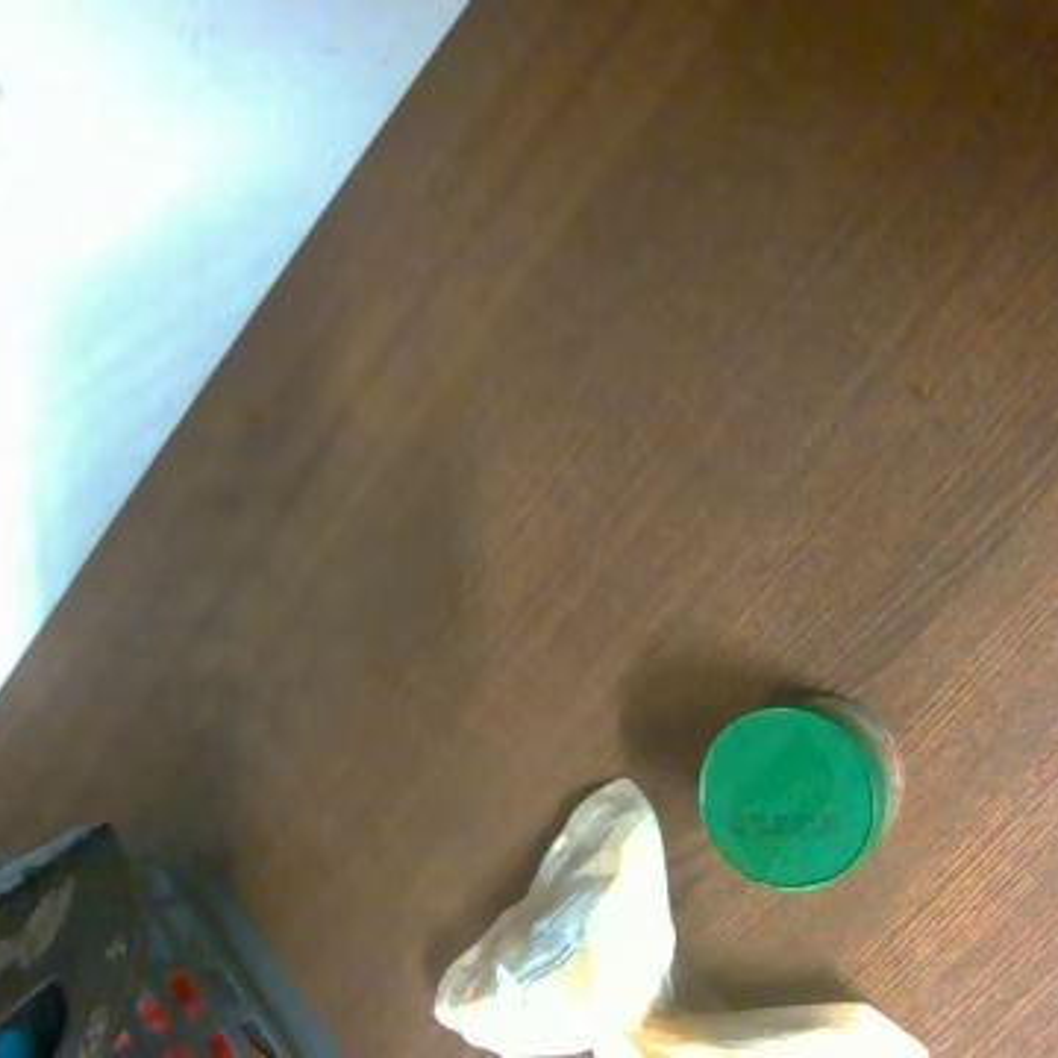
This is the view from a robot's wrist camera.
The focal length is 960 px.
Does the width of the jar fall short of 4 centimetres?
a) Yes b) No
b
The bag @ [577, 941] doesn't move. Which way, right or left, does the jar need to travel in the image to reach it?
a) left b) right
a
